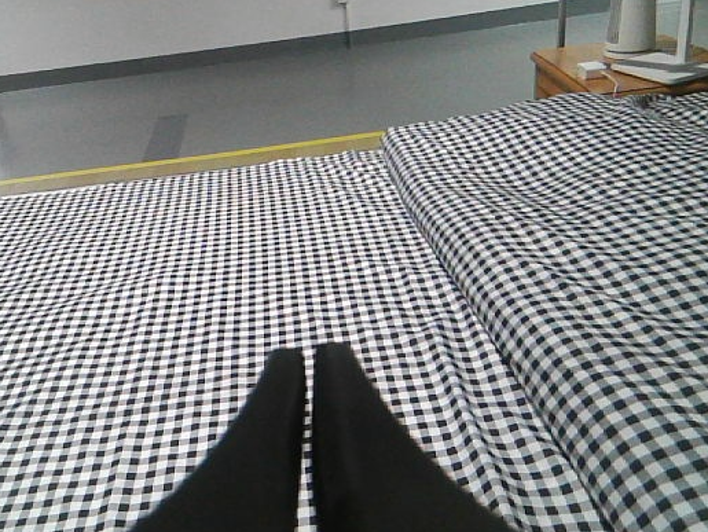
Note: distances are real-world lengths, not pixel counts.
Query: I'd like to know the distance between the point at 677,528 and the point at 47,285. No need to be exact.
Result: 94 cm.
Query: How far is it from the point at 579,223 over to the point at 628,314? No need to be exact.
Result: 23 cm.
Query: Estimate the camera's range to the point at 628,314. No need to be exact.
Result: 76 cm.
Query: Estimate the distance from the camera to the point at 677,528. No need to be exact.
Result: 54 cm.
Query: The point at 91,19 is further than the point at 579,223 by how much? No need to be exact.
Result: 353 cm.
